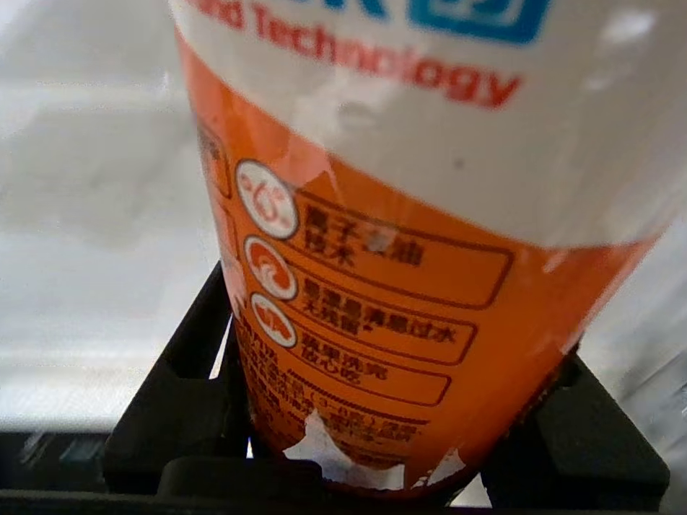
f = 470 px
**What is the distance between the camera and the spot at <161, 281>? No need to be exact.**
roughly 40 cm

**Camera distance of the spot at <47, 310>? No need to be exact.**
roughly 42 cm

**In this picture, how far from the camera is the spot at <68, 386>? No need to be exact.**
roughly 49 cm

**I wonder if the spot at <658, 425> is further away from the camera than the spot at <102, 222>.**
yes

**Depth estimate for the spot at <57, 406>, please. No need to be exact.**
roughly 49 cm

**Depth to the spot at <73, 337>, please. No need to be exact.**
roughly 45 cm

